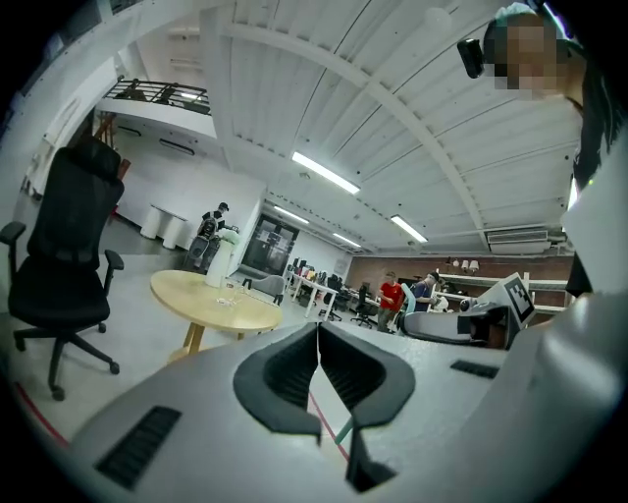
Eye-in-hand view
How far is the spot at [346, 246] from me, looking through this camera?
A: 1.2 m
B: 2.5 m
C: 5.4 m
D: 11.5 m
C
How far is the spot at [363, 162] from me, looking through this camera?
A: 3.3 m
B: 2.2 m
C: 1.5 m
B
How far is the spot at [369, 281] from me, looking through this camera?
A: 2.8 m
B: 5.1 m
B
